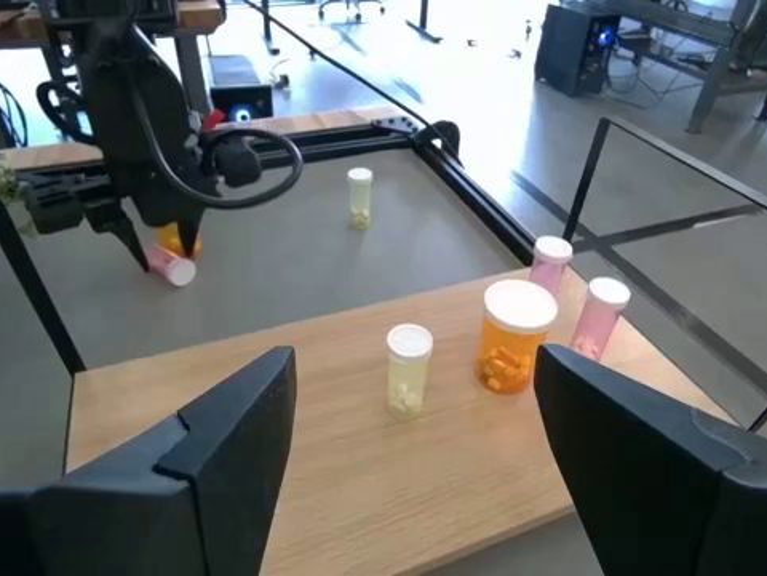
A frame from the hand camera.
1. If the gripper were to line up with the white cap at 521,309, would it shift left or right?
right
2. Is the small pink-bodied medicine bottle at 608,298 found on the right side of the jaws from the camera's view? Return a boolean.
true
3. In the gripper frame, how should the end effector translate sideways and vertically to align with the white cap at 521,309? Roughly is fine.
8 centimetres right and 7 centimetres down
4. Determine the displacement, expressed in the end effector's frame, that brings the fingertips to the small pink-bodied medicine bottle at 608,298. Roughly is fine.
14 centimetres right, 7 centimetres down and 21 centimetres forward
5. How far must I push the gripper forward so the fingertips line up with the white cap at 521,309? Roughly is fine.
20 centimetres
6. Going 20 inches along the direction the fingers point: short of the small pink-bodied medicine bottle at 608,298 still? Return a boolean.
false
